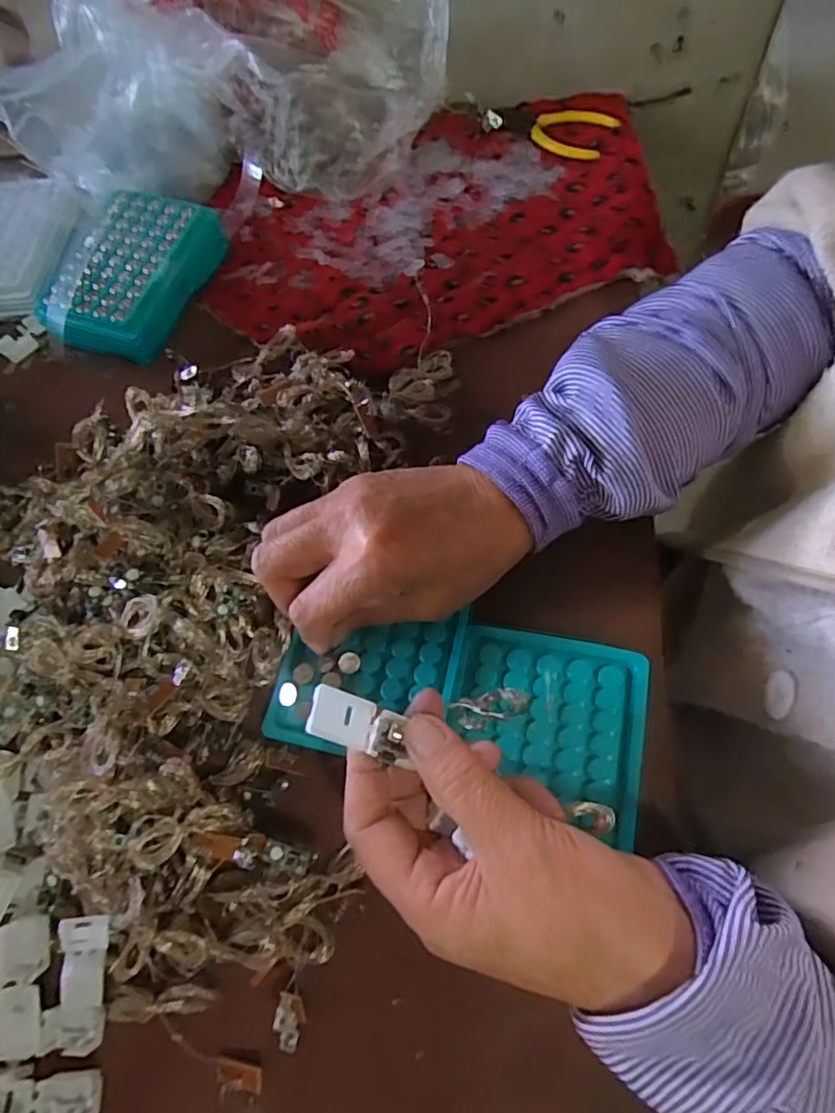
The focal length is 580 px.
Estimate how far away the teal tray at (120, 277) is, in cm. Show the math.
Edge pixels: (180, 200), (75, 349)
Actual size: about 14.1 cm
Size in pixels = sqrt((180 - 75)^2 + (349 - 200)^2) = 182 px
Depth = focal length * actual size / size in pixels = 580 * 14.1 / 182 = 44.9 cm
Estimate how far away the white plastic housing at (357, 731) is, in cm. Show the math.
Edge pixels: (306, 721), (410, 762)
Actual size: about 4.5 cm
Size in pixels = sqrt((410 - 306)^2 + (762 - 721)^2) = 112 px
Depth = focal length * actual size / size in pixels = 580 * 4.5 / 112 = 23.3 cm
